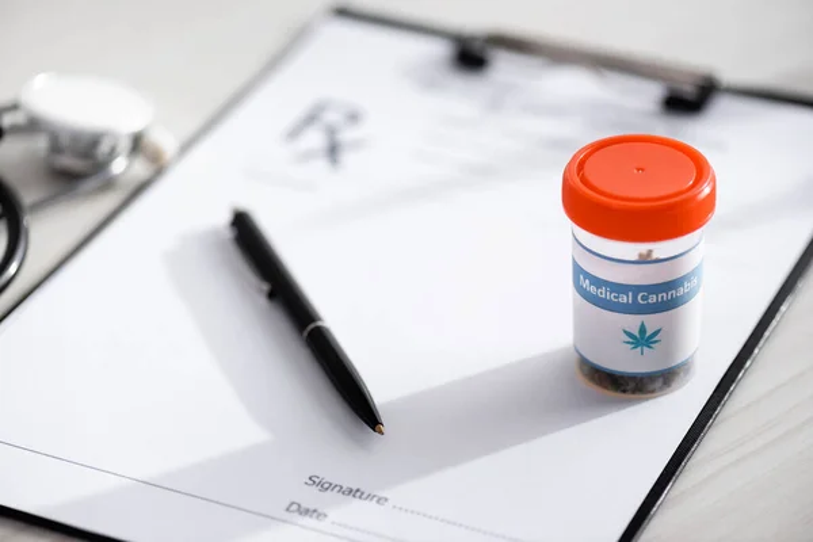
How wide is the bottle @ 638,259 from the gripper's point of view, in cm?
3.6 cm
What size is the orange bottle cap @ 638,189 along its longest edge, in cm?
4.3 cm
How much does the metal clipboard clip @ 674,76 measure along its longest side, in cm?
9.6 cm
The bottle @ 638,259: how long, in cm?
7.4 cm
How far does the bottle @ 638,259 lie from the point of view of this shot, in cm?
48.4 cm
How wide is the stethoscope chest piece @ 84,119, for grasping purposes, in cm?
4.7 cm
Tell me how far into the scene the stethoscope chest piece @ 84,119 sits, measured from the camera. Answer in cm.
61.4 cm
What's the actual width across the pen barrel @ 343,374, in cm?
0.8 cm
